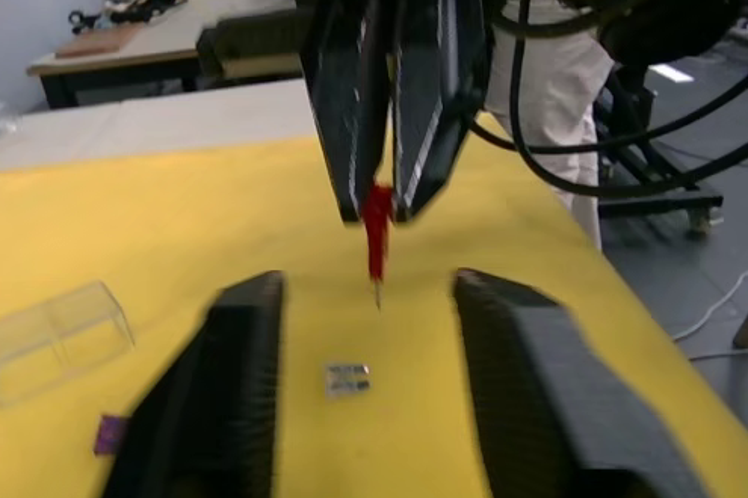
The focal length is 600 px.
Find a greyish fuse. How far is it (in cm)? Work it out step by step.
Pixel: (346, 378)
Edge pixels: (325, 380), (369, 380)
Size in pixels = 369 - 325 = 44 px
True size: about 1.8 cm
Distance from the camera = focal length * true size / size in pixels = 600 * 1.8 / 44 = 24.5 cm
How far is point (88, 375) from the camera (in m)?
0.27
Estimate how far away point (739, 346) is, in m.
1.10
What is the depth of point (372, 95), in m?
0.12
